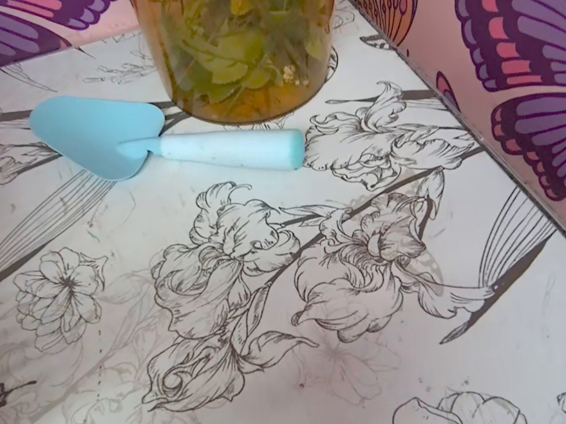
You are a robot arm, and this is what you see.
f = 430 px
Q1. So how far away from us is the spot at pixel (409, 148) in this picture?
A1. About 0.312m from the camera.

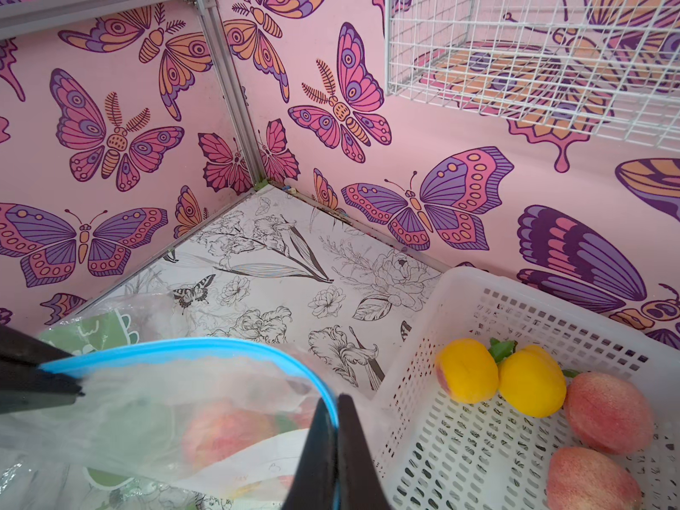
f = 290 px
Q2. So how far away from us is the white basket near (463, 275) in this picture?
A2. About 0.382m from the camera.

